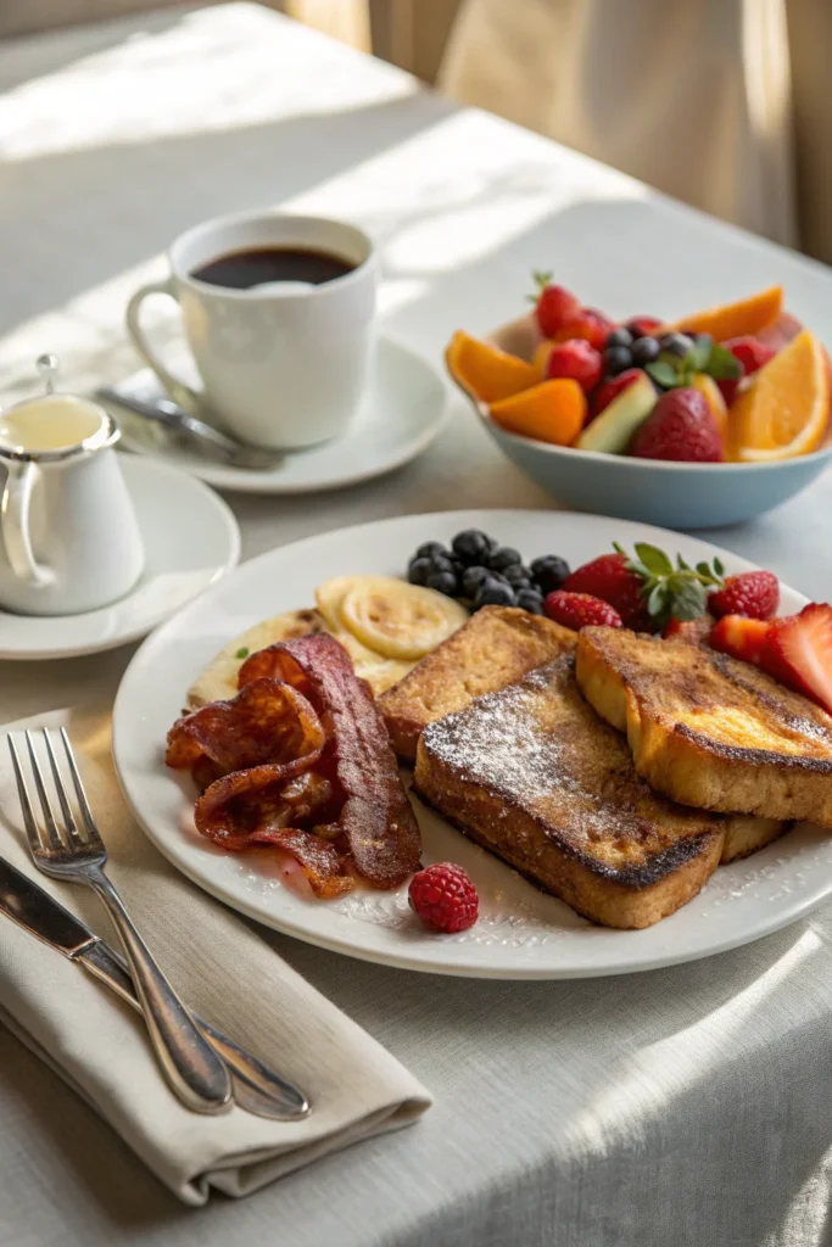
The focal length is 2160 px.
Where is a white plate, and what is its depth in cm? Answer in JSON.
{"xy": [345, 458], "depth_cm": 99.3}
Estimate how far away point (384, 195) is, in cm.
126.9
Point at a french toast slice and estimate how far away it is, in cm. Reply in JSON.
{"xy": [567, 800], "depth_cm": 75.5}
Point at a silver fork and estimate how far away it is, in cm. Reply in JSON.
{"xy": [146, 976], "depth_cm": 70.0}
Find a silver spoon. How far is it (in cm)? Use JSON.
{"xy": [186, 431], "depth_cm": 99.8}
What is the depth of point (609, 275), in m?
1.17
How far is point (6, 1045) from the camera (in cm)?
70.4
